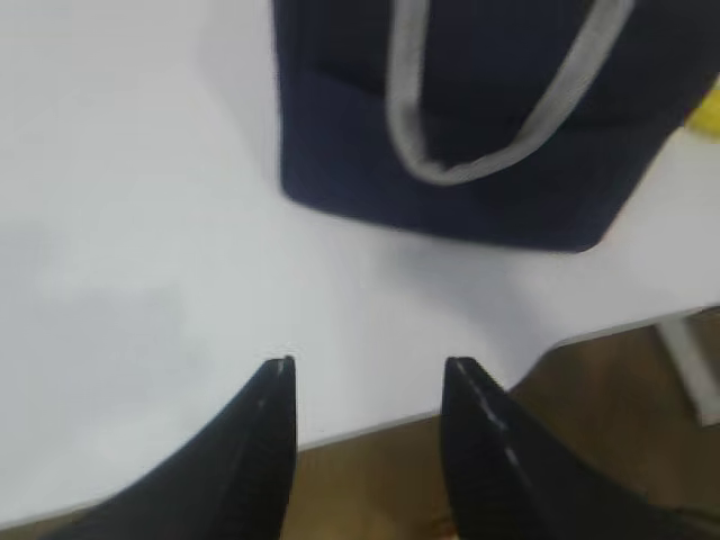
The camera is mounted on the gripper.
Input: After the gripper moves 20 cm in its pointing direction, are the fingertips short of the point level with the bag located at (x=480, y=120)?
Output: no
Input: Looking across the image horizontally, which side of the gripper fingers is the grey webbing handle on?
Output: right
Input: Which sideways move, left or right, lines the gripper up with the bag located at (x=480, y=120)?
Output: right
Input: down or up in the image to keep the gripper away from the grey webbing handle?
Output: down
